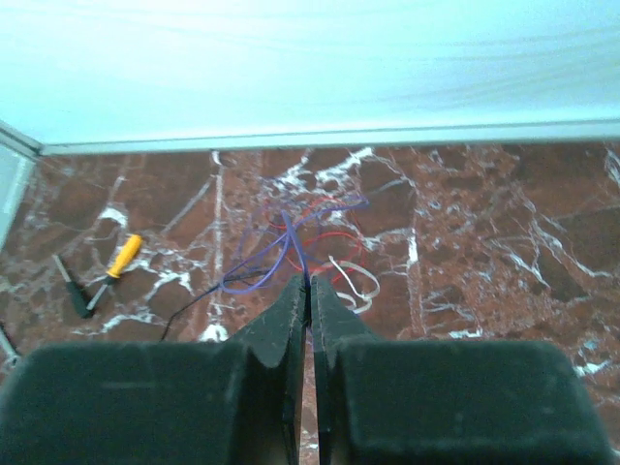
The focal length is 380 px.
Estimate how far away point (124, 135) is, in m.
0.678
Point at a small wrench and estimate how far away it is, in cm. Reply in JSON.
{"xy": [5, 341], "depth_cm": 60.8}
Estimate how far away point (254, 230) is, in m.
0.558
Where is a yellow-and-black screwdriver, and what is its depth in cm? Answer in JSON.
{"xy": [130, 249], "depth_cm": 59.3}
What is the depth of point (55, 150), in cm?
74.1
